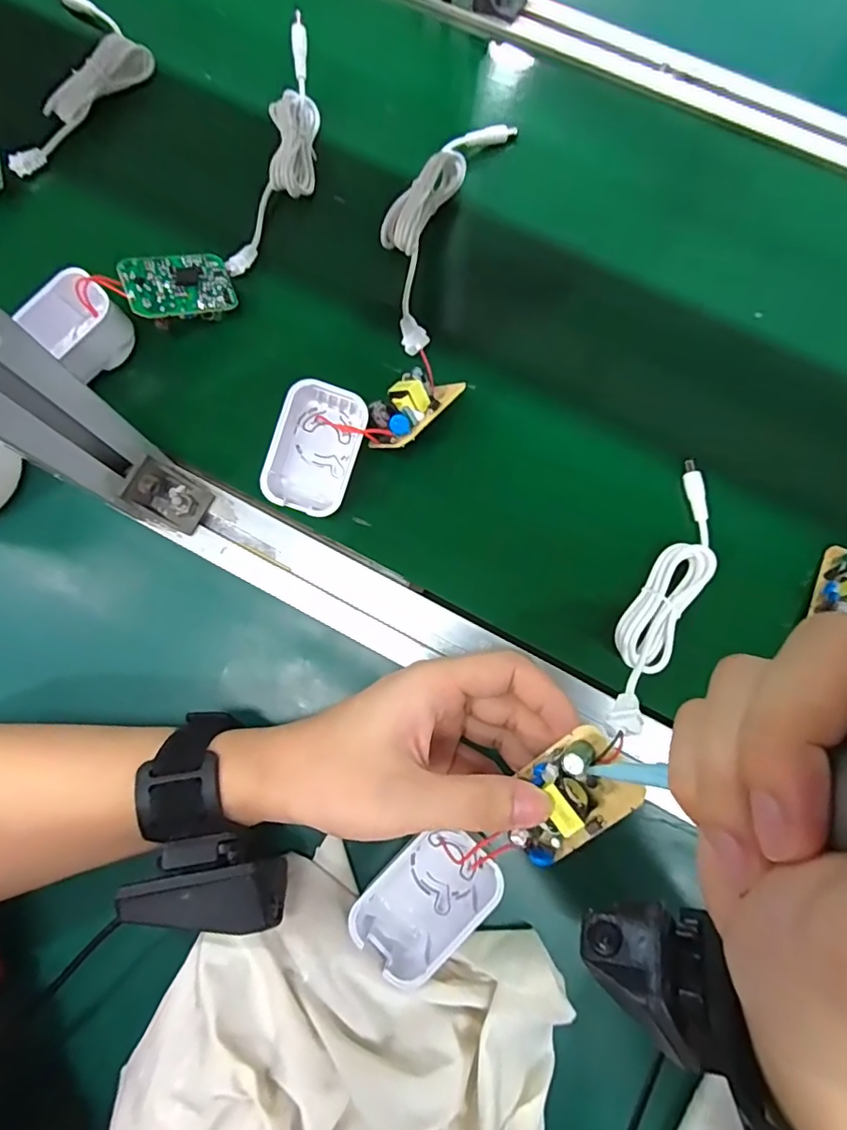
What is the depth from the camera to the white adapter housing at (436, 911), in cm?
26.2
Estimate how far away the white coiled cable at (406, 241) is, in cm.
35.5
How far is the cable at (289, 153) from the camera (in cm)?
36.6
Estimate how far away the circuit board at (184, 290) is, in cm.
33.6
